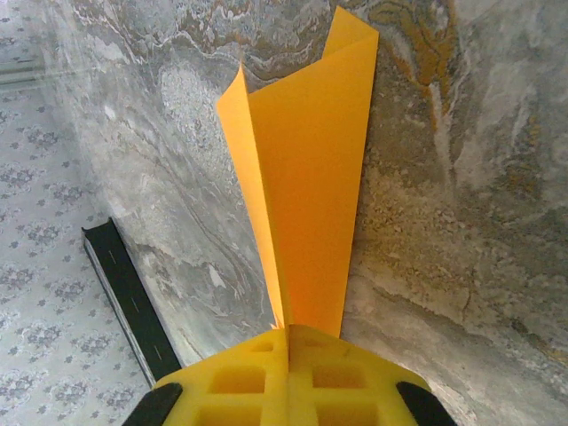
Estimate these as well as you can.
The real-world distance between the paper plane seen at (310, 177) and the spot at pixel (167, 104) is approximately 12.8 centimetres.
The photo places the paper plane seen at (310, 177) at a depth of 10.1 centimetres.
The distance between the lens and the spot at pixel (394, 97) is 8.2 centimetres.
